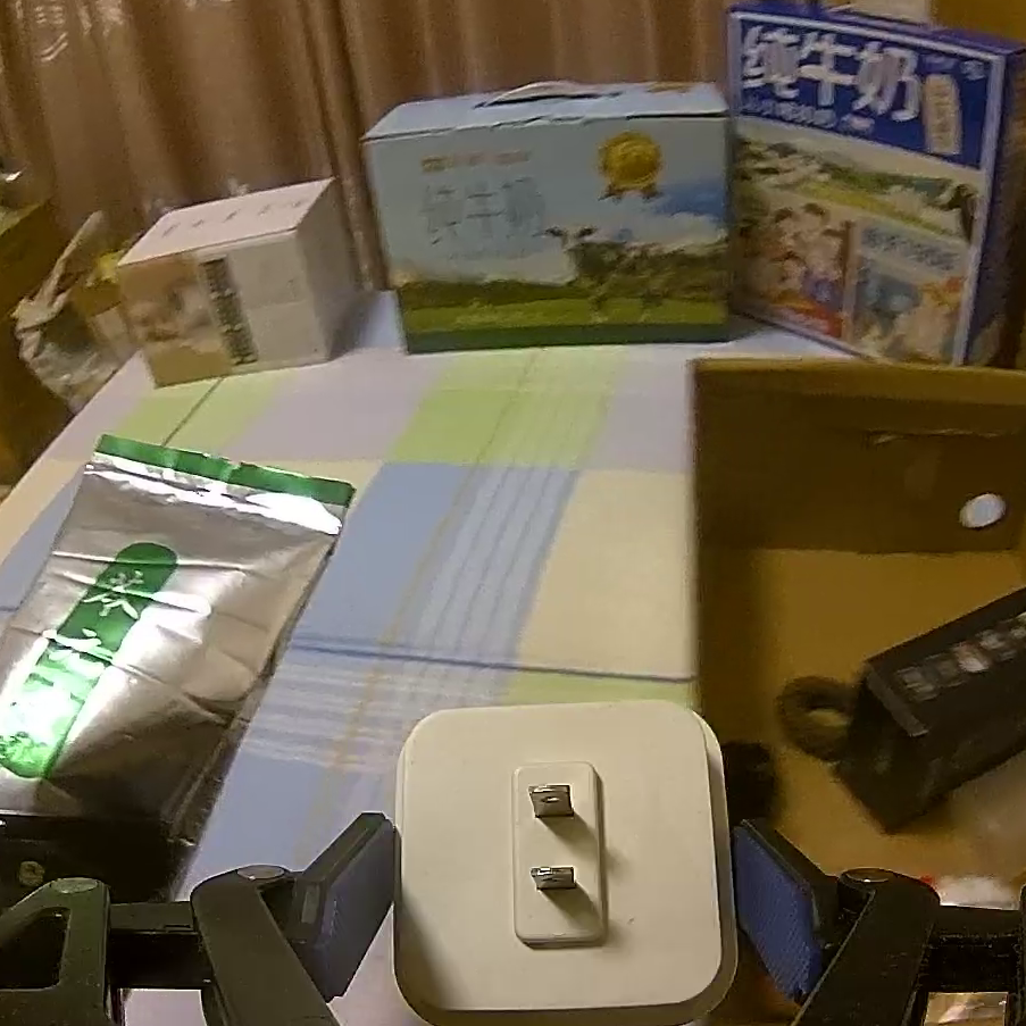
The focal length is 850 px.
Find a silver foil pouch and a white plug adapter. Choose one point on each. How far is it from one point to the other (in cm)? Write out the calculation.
Silver foil pouch: at (183, 567), depth ~ 17.5 cm
White plug adapter: at (562, 895), depth ~ 12.2 cm
Gap across the image ~ 9.9 cm
Depth gap = 17.5 - 12.2 = 5.3 cm
Total distance = sqrt(gap across the image**2 + depth gap**2) = sqrt(9.9**2 + 5.3**2) = 11.2 cm
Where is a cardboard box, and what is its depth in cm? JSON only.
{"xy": [543, 213], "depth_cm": 59.3}
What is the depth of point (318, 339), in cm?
68.5
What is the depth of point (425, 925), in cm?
12.2
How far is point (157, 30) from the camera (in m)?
1.214
